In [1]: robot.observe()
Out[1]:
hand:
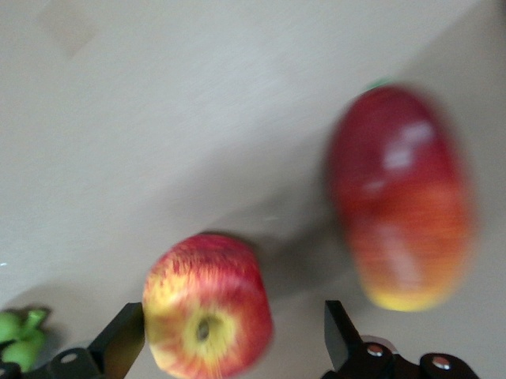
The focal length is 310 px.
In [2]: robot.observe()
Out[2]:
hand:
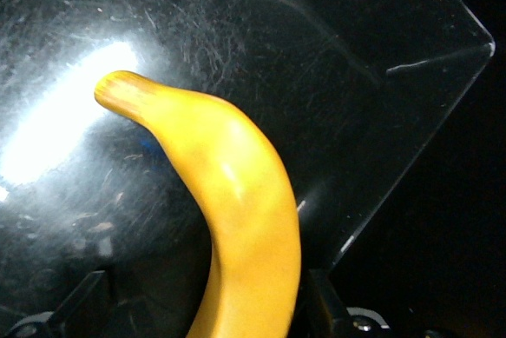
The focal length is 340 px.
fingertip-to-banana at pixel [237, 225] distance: 0.057 metres
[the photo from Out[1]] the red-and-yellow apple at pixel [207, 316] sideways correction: left 0.013 metres
